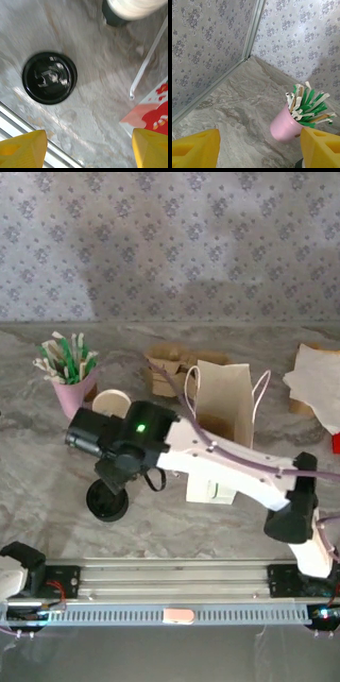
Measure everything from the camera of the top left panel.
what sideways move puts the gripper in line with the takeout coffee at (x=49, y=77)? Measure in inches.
For the takeout coffee at (x=49, y=77): 2.7 in left.
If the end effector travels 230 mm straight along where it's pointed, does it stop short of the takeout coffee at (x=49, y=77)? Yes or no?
No
